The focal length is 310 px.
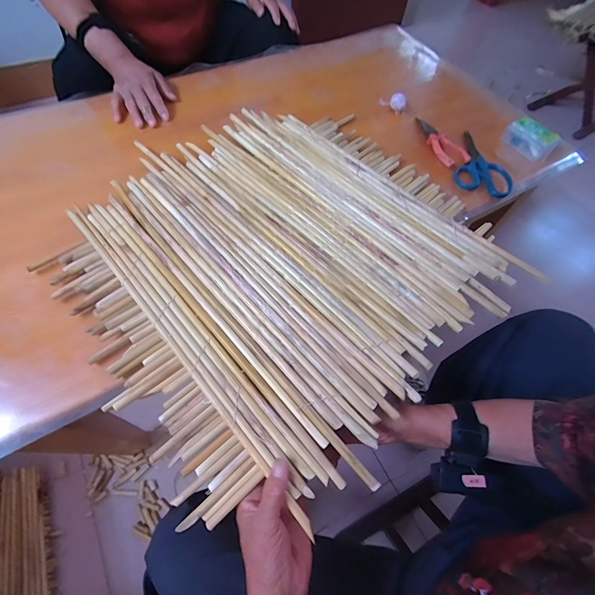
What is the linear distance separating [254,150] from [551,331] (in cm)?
54.1

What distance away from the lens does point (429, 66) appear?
0.73 meters

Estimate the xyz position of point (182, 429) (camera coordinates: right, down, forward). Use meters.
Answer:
(-0.123, 0.142, 0.334)

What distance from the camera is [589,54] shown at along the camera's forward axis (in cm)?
105.8

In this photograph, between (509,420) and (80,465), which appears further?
(80,465)

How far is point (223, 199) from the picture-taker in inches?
18.90

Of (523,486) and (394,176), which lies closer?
(523,486)

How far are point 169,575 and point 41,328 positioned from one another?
0.31m

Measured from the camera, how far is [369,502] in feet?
2.28

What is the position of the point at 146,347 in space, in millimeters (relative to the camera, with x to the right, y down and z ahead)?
(-182, 60, 375)

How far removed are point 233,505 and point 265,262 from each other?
0.28 m

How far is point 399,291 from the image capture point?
1.365 feet

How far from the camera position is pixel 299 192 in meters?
0.49

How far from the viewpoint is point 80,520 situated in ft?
2.10

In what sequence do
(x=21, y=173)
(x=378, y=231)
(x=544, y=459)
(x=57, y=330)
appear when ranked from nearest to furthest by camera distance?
1. (x=544, y=459)
2. (x=57, y=330)
3. (x=378, y=231)
4. (x=21, y=173)

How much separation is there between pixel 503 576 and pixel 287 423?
206mm

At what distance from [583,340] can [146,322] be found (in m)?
0.59

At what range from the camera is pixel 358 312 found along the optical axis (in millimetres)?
400

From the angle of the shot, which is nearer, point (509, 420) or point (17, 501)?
point (509, 420)

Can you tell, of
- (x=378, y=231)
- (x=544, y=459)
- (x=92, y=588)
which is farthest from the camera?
(x=92, y=588)

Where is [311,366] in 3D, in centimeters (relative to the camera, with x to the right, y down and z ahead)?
(1.6, 8.0, 36.1)

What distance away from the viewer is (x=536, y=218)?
909mm

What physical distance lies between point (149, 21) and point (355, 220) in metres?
0.70
